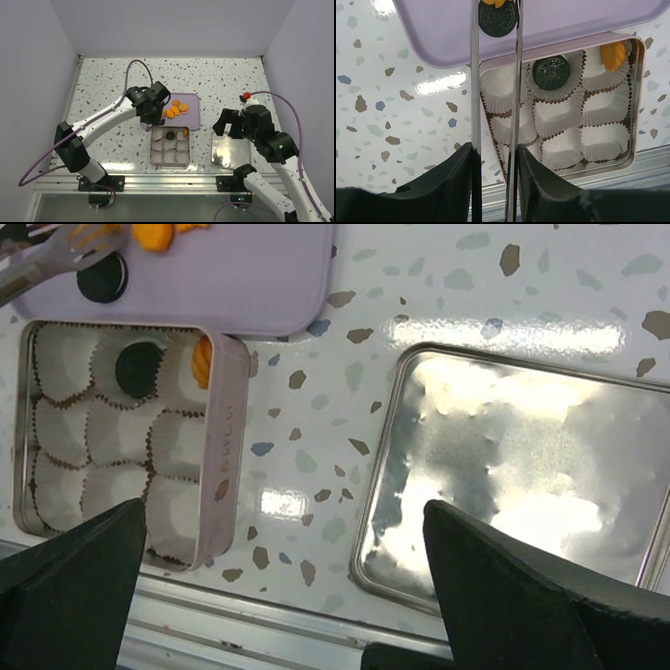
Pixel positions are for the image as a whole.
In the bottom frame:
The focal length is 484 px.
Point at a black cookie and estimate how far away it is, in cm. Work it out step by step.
Pixel: (138, 367)
Edge pixels: (130, 396), (143, 342)
Size in pixels = √((143 - 130)² + (396 - 342)²) = 56 px
Actual size ≈ 4.6 cm
Distance = focal length × actual size / size in pixels = 484 × 4.6 / 56 = 39.8 cm
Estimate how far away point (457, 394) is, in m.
0.33
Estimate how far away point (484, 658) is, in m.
0.10
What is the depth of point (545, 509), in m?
0.32
